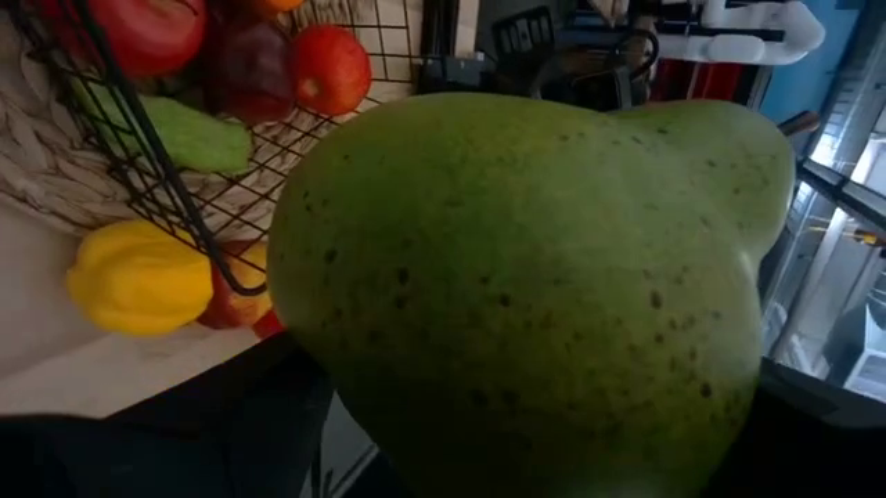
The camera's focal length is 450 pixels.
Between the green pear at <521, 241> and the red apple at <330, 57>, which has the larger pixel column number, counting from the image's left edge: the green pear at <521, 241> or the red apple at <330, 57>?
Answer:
the green pear
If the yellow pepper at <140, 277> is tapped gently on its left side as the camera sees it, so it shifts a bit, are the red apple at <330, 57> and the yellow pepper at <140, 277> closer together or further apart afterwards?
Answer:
closer together
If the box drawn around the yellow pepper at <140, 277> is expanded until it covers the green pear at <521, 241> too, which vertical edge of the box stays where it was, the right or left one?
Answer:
left
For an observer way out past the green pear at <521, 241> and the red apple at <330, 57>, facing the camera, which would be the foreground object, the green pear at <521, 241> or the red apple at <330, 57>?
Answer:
the red apple
